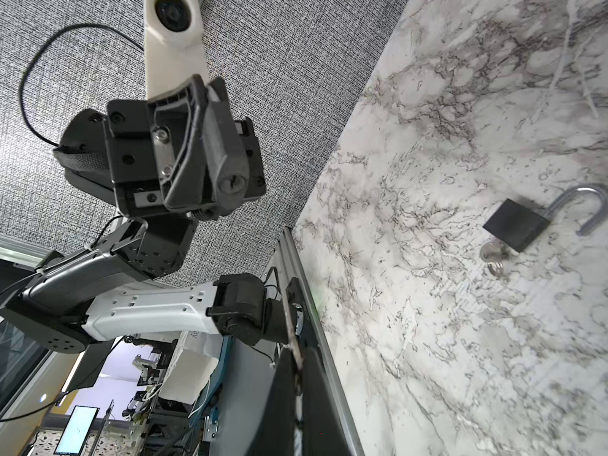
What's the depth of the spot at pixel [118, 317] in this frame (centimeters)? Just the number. 37.6
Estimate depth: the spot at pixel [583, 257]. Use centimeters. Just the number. 16.3
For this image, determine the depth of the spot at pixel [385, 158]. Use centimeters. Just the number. 39.7
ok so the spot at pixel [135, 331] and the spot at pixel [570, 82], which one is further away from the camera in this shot spot at pixel [135, 331]
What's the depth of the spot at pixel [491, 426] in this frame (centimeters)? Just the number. 17.7
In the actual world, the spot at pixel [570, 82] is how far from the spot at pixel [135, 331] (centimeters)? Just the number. 56.1
